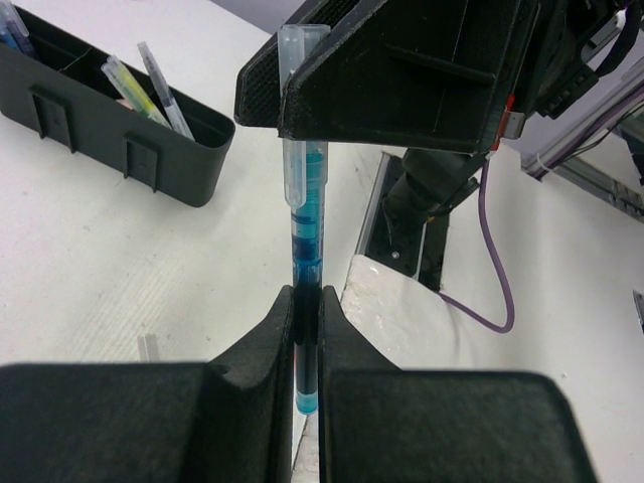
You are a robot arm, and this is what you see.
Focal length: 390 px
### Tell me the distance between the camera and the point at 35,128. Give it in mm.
404 mm

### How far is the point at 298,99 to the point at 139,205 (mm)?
380 mm

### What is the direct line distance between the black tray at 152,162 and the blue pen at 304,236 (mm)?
332 mm

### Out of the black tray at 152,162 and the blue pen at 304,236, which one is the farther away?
the black tray

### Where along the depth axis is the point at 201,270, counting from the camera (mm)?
403 mm

